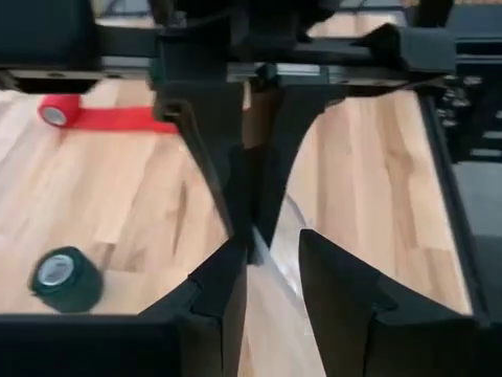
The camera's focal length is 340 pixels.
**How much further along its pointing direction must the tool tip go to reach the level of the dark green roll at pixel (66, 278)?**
16.4 cm along the approach axis.

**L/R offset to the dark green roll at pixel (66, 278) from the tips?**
My estimate is 16.9 cm to the left.

